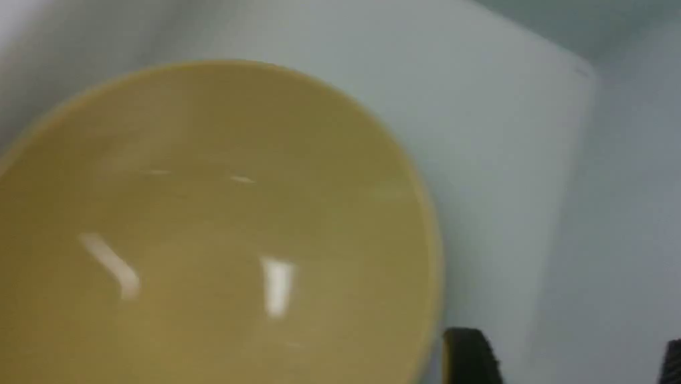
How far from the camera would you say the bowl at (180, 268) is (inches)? 13.4 inches
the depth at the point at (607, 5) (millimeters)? 454 millimeters
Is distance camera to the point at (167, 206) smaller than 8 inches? no
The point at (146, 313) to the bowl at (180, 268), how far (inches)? 1.2 inches
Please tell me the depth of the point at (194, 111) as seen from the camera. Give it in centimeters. 31.0 centimeters
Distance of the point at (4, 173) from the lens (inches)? 10.1 inches
